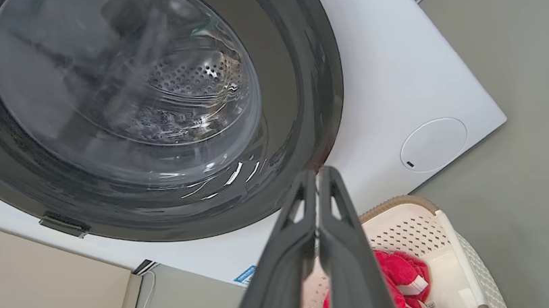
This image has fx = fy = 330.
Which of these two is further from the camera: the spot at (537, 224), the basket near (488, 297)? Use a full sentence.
For the spot at (537, 224) versus the basket near (488, 297), the deeper object is the spot at (537, 224).
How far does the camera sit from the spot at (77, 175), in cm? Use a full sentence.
The distance between the lens and the spot at (77, 175) is 52.6 centimeters.
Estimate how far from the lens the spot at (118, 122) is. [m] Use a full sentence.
In camera coordinates, the spot at (118, 122) has a depth of 0.528 meters.
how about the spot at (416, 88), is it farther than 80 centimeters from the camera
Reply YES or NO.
NO
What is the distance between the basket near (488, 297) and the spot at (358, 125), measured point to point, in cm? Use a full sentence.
In the real scene, the basket near (488, 297) and the spot at (358, 125) are separated by 28.2 centimeters, point to point.
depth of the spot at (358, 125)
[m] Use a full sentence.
The spot at (358, 125) appears at a camera distance of 0.506 meters.
